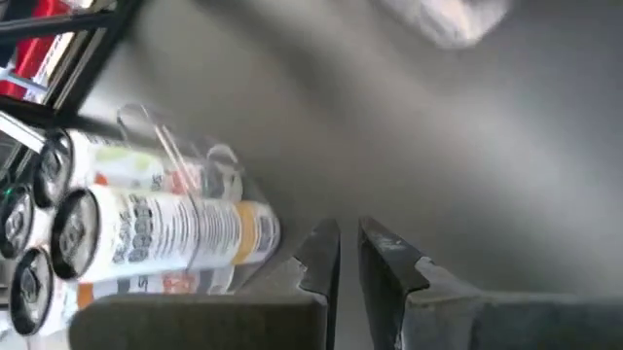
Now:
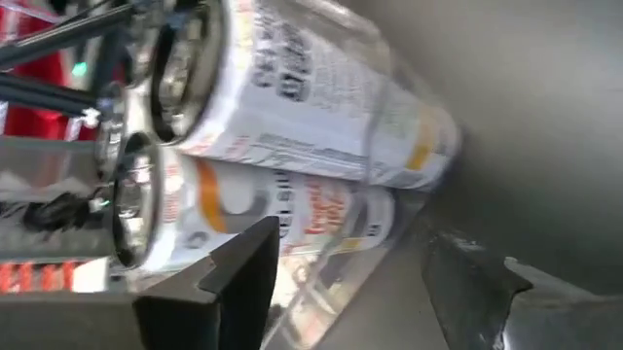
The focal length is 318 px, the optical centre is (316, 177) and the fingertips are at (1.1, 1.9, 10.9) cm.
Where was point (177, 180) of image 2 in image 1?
[63, 290]
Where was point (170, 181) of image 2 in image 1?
[59, 292]
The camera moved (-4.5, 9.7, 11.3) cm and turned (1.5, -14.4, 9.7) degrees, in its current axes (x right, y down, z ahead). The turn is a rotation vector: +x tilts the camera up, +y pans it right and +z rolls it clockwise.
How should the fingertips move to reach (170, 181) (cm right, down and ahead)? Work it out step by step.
Match in image 1: (59, 292)
Lens distortion: small
Without the rotation = (59, 292) rotated by (-1.5, 14.4, -9.7) degrees = (188, 315)
Shift in y = 315 - 181 = 134 px
Pixels from centre = 315 - 177 = 138 px
Depth = (focal length * move down - pixels from centre * move ahead) / shift = (318 * 9.7 - 138 * 11.3) / 134 = (3084.6 - 1559.4) / 134 = 1525.2 / 134 = 11.4 cm
Right of the camera = (x - centre x) * depth / focal length = (170 - 316) * 11.4 / 318 = -5.2 cm
Down from the camera = (y - centre y) * depth / focal length = (181 - 177) * 11.4 / 318 = 0.1 cm
Offset = (right, down, depth) - fingertips = (-5.2, 0.1, 11.4) - (1.1, 1.9, 10.9) = (-6.3, -1.8, 0.5) cm
If I closed now, would that point be between the fingertips? no
